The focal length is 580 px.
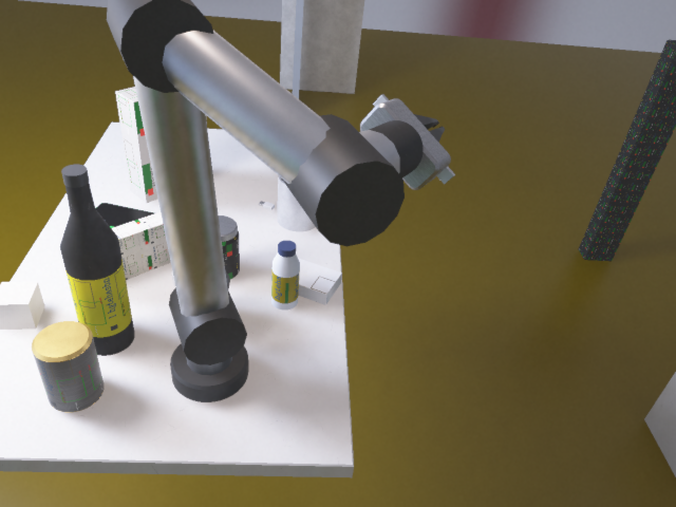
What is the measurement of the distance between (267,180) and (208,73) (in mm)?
824

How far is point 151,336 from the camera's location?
0.93 m

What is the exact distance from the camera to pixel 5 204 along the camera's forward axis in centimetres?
253.5

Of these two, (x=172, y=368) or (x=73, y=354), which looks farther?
(x=172, y=368)

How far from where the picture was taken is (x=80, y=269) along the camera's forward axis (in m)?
0.79

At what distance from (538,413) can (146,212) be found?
1388 millimetres

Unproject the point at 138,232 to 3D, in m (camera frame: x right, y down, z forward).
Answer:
(-0.340, -0.035, 0.994)

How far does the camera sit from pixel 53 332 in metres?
0.77

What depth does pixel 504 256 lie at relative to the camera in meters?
2.56

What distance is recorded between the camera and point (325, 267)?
3.492ft

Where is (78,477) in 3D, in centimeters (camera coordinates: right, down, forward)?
(-70.0, 60.6, 156.9)

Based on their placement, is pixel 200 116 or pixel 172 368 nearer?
pixel 200 116

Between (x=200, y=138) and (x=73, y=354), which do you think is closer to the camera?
(x=200, y=138)

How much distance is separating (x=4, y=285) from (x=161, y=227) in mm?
257

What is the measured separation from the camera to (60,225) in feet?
3.73

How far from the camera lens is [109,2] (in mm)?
562

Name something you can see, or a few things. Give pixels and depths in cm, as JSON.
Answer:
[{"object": "cube", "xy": [20, 305], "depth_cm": 88.6}, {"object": "box", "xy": [317, 282], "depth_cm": 102.9}, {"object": "bottle", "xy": [95, 268], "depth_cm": 78.9}]

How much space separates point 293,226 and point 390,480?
34.23 inches
